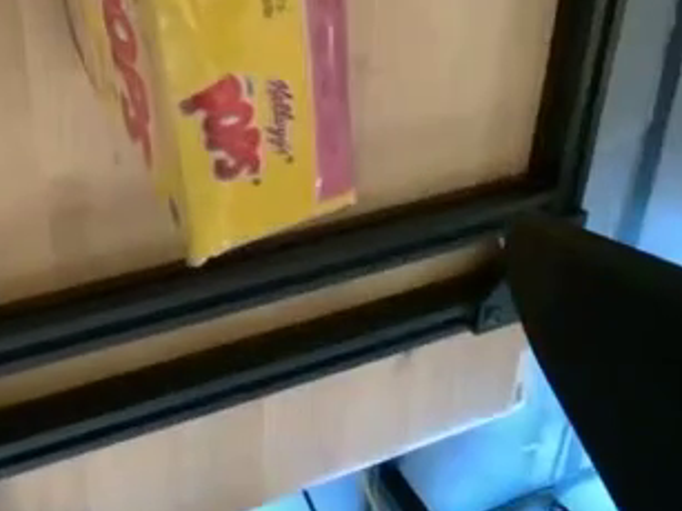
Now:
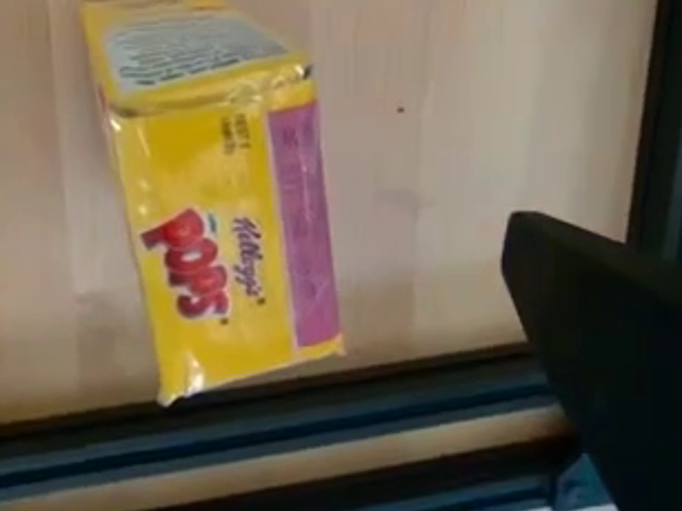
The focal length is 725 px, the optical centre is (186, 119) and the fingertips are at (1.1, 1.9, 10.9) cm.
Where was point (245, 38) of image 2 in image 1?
out of view
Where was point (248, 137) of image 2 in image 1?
out of view
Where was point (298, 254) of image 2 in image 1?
[325, 113]
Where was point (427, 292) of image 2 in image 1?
[375, 151]
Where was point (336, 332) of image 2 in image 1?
[350, 185]
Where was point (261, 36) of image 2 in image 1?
out of view
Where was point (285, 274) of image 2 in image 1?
[313, 133]
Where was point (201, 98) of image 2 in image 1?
out of view
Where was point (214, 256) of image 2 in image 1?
[250, 119]
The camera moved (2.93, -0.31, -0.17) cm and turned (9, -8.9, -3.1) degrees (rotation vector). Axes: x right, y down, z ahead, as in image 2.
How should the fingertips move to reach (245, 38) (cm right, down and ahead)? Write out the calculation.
In image 1: out of view, so can't triangulate
Estimated depth ≈ 15.8 cm
Right of the camera = (x - centre x) · depth / focal length = (245 - 186) · 15.8 / 725 = 1.3 cm
Down from the camera = (y - centre y) · depth / focal length = (38 - 119) · 15.8 / 725 = -1.8 cm
From the fingertips = (right, down, depth) - fingertips = (1.3, -1.8, 15.8) - (1.1, 1.9, 10.9) = (0.2, -3.7, 4.9) cm
Between the fingers? no
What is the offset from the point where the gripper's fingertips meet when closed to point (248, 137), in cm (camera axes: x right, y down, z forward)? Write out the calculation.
In image 1: out of view, so can't triangulate
Estimated depth ≈ 13.9 cm
Right of the camera = (x - centre x) · depth / focal length = (248 - 186) · 13.9 / 725 = 1.2 cm
Down from the camera = (y - centre y) · depth / focal length = (137 - 119) · 13.9 / 725 = 0.3 cm
From the fingertips = (right, down, depth) - fingertips = (1.2, 0.3, 13.9) - (1.1, 1.9, 10.9) = (0.1, -1.6, 3.0) cm
Between the fingers? no
